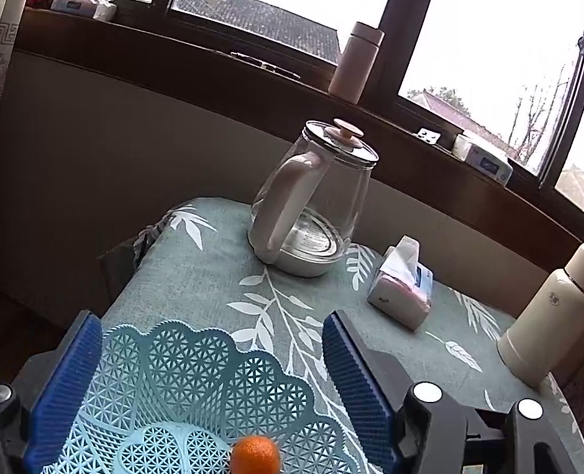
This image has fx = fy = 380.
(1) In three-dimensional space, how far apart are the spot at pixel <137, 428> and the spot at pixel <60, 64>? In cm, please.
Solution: approximately 76.8 cm
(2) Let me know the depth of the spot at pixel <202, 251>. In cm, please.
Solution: approximately 45.5 cm
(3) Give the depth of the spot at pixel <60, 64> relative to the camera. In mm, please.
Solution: approximately 654 mm
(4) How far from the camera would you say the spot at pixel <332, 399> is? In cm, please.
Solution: approximately 35.5 cm
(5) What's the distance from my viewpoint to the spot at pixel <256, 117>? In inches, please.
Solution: approximately 27.8 in
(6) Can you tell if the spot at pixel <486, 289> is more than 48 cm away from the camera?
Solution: yes
